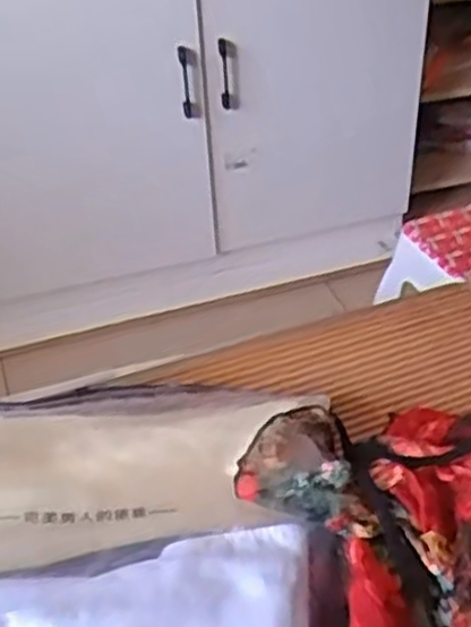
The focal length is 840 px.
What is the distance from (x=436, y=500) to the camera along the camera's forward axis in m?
0.531

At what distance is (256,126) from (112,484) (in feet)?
3.143

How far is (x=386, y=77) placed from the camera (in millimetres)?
1460

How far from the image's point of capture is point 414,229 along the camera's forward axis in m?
1.185

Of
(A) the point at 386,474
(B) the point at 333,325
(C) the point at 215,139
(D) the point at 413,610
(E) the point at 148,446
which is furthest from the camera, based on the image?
(C) the point at 215,139

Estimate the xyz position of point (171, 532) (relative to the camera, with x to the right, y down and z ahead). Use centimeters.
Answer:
(-4.2, 14.7, 56.1)

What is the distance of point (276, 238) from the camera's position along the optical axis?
157.0cm

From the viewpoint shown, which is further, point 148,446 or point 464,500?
point 148,446

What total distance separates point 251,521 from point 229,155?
0.978 meters

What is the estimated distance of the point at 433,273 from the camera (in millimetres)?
1203

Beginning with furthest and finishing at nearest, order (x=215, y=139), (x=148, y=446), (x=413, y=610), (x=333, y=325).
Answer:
(x=215, y=139), (x=333, y=325), (x=148, y=446), (x=413, y=610)

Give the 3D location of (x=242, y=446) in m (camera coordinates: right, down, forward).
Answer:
(0.006, 0.098, 0.614)

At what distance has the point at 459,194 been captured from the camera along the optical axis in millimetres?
1793

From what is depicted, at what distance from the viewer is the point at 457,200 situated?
1768 millimetres

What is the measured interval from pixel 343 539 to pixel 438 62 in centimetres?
140.6

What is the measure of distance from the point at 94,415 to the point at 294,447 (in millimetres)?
163

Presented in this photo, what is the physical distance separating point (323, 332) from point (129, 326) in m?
0.858

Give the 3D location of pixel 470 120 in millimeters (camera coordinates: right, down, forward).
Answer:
(520, -425, 1819)

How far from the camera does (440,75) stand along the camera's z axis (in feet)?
5.646

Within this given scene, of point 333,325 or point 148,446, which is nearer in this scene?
point 148,446

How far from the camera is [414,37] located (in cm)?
141.3

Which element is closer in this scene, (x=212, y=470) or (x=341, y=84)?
(x=212, y=470)

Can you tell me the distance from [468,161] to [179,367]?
51.99 inches
